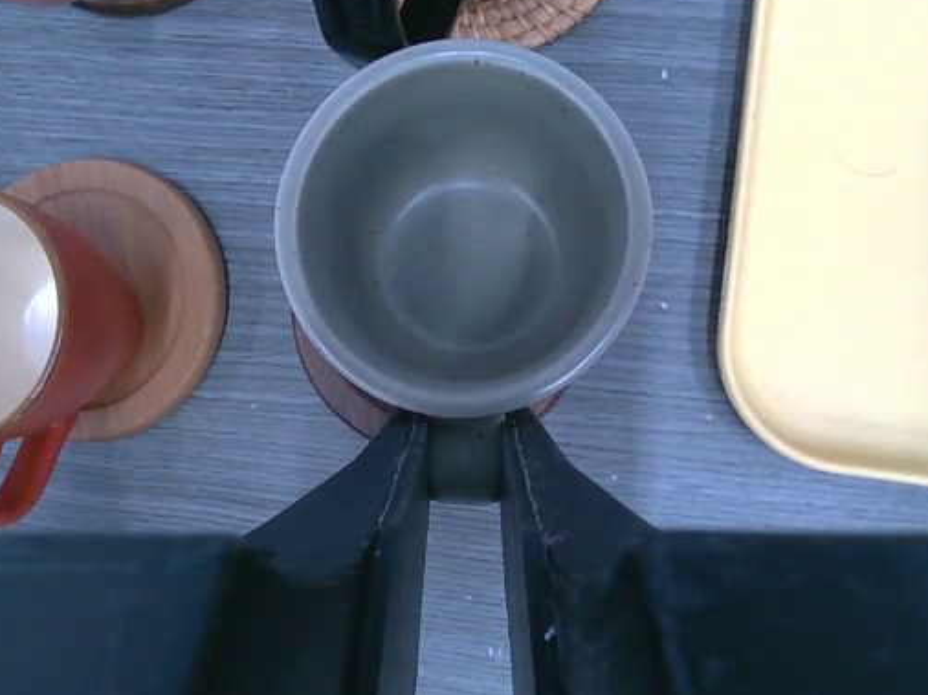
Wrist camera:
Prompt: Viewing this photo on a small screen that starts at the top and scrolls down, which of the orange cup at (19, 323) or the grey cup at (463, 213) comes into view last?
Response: the orange cup

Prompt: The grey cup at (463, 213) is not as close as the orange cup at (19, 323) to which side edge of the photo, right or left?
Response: left

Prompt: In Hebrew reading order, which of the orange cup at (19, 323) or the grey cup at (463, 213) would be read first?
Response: the grey cup

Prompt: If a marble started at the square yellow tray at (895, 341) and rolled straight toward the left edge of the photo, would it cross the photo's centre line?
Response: yes

